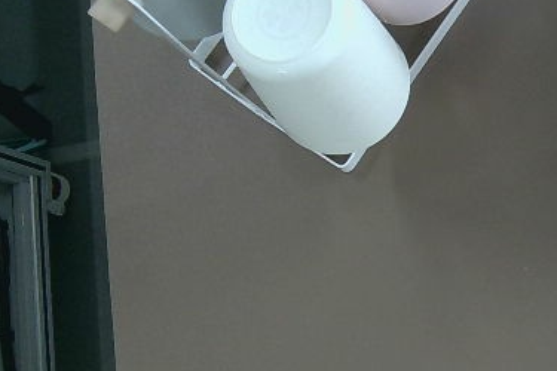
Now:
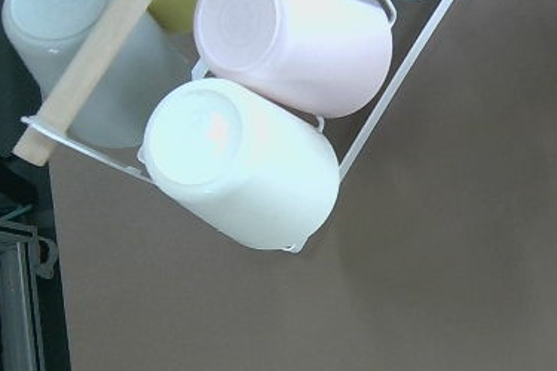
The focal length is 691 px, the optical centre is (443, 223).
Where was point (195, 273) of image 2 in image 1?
[241, 186]
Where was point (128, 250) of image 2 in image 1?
[173, 157]
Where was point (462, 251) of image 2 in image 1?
[519, 180]
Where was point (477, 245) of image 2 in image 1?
[535, 175]
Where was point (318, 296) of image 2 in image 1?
[367, 216]
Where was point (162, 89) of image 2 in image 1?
out of view
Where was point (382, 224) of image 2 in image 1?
[438, 148]
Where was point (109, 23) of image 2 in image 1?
out of view
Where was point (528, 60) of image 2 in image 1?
out of view
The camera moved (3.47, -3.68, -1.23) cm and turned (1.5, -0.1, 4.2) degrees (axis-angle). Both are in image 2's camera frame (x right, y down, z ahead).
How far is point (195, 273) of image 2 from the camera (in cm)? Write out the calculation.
Same point in image 1: (241, 186)
Lens distortion: small
With the camera's turn undone = (241, 186) rotated by (-1.5, 0.1, -4.2) degrees = (241, 219)
Disparity in y = 219 - 273 = -54 px
Pixels from centre = 219 - 223 = -4 px
Depth = (focal length * move down - pixels from centre * move ahead) / disparity = (691 * (-3.68) - (-4) * (-1.23)) / (-54) = (-2542.88 - 4.92) / (-54) = -2547.8 / (-54) = 47.2 cm
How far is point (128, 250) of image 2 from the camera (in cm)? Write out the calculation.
Same point in image 1: (173, 157)
Lens distortion: small
With the camera's turn undone = (173, 157) rotated by (-1.5, 0.1, -4.2) degrees = (171, 195)
Disparity in y = 195 - 250 = -55 px
Pixels from centre = 195 - 223 = -28 px
Depth = (focal length * move down - pixels from centre * move ahead) / disparity = (691 * (-3.68) - (-28) * (-1.23)) / (-55) = (-2542.88 - 34.44) / (-55) = -2577.32 / (-55) = 46.9 cm
